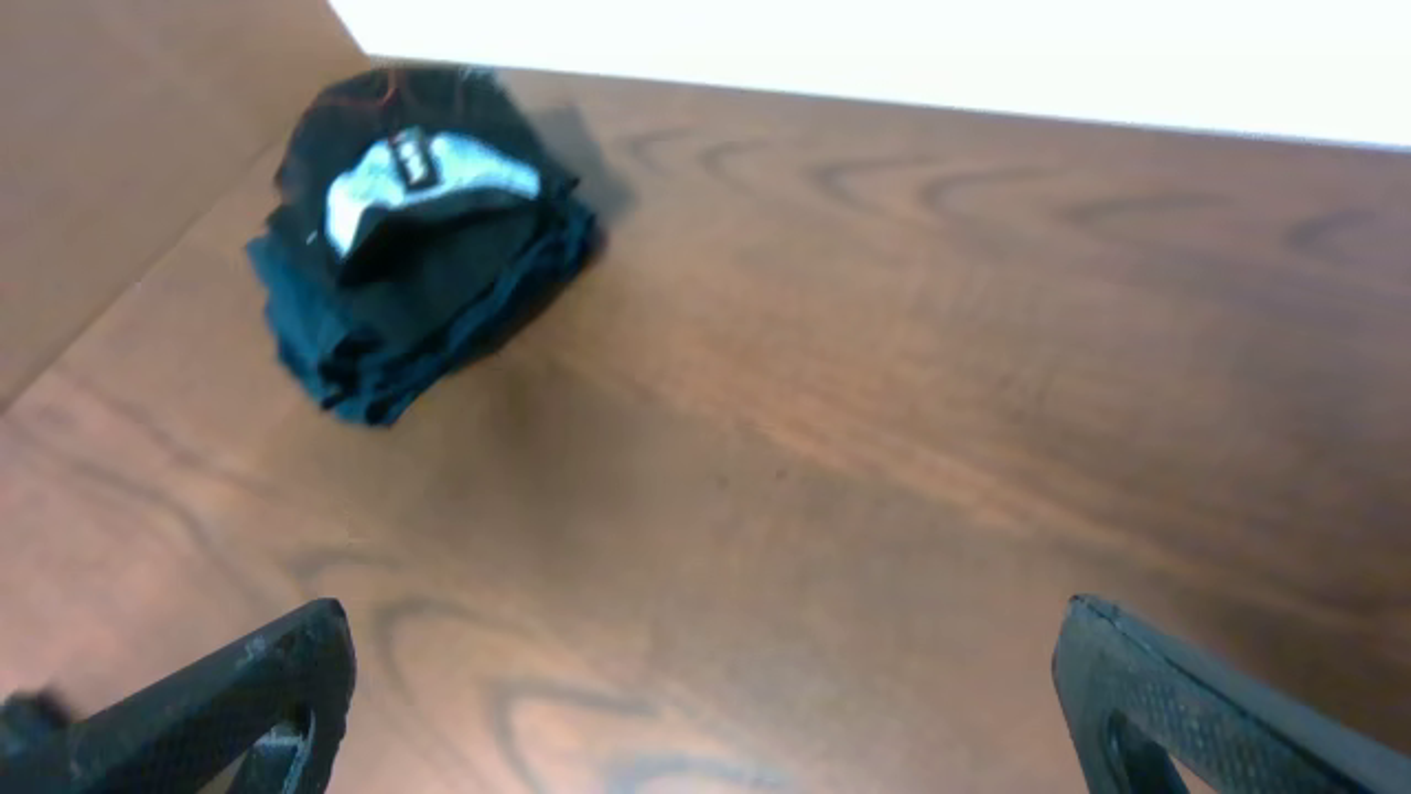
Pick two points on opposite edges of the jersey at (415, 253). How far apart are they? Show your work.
Actual size ≈ 24.4 cm
Edge pixels: (302, 118), (494, 348)
Apparent size = √((494 - 302)² + (348 - 118)²) = 300 px
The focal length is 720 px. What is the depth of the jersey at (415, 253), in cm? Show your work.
Depth = focal length × actual size / apparent size = 720 × 24.4 / 300 = 58.6 cm
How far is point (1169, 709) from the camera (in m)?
0.074
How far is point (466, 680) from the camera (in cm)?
45.2
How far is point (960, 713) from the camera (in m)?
0.368
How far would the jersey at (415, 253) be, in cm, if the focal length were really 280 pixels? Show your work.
Depth = focal length × actual size / apparent size = 280 × 24.4 / 300 = 22.8 cm
